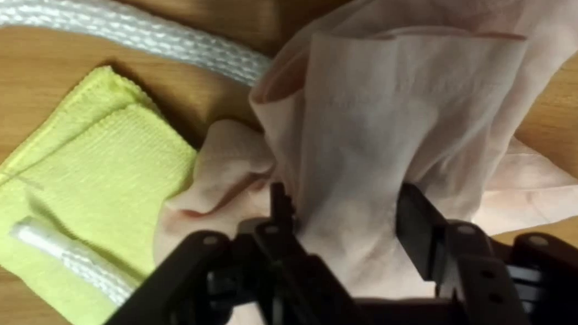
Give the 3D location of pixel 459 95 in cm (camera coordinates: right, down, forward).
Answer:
(5.7, -2.2, 13.7)

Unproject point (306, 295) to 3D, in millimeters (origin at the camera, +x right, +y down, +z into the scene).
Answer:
(4, 29, 89)

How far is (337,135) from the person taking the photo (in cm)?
13.3

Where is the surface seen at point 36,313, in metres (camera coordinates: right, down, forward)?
(-0.200, 0.120, 0.313)

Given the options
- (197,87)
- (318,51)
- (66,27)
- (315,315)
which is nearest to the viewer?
(315,315)

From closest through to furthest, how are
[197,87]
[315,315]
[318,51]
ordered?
1. [315,315]
2. [318,51]
3. [197,87]

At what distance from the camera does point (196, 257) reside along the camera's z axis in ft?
0.357

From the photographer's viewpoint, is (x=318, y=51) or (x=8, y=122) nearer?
(x=318, y=51)

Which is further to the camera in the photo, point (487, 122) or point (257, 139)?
point (257, 139)

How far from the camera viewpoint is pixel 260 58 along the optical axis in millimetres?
160

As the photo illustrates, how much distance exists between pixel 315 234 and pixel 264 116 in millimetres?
47

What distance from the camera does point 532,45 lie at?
149 mm

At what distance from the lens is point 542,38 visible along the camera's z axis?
148 millimetres

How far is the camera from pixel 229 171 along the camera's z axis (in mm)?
167

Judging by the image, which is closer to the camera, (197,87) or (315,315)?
(315,315)

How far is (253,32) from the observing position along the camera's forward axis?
0.154 meters

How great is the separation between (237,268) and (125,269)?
0.130 m

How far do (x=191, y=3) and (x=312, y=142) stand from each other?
0.068 metres

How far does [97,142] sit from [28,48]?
0.044 metres

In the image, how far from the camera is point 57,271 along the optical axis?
22.3 centimetres

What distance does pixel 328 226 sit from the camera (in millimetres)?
148

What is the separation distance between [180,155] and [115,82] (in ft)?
0.130

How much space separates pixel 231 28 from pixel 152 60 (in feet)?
0.114
